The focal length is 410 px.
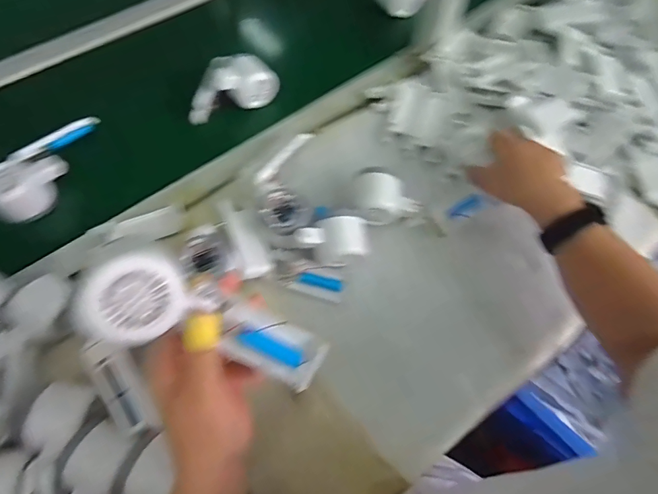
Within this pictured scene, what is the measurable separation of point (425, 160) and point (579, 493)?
0.398m

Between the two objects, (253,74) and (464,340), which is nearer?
(464,340)

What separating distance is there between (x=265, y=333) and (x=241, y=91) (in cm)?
38.9

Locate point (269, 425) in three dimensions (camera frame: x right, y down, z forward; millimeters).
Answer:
(-62, 188, 431)

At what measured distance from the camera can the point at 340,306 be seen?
1.509ft

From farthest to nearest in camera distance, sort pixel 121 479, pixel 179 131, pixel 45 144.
pixel 179 131 → pixel 45 144 → pixel 121 479

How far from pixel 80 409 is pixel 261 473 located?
18.5 centimetres

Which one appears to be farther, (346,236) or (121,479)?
(346,236)

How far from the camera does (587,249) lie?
0.394m

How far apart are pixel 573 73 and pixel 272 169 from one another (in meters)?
0.428

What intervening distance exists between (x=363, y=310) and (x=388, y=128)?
267mm

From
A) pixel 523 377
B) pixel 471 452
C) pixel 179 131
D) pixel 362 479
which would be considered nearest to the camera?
pixel 362 479

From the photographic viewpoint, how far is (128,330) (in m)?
0.253

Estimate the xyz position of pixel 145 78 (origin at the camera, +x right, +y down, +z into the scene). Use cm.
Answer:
(-27.0, -24.9, 60.4)

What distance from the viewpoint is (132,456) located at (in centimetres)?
36.7

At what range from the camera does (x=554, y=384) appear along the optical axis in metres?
0.627

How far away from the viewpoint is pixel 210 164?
1.760ft

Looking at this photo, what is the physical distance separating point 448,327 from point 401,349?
6.6 centimetres

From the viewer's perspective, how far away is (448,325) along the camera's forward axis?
1.560 ft

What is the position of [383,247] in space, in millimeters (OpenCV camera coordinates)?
(65, 0, 495)

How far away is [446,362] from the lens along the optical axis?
0.458 metres

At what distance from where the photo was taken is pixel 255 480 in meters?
0.418
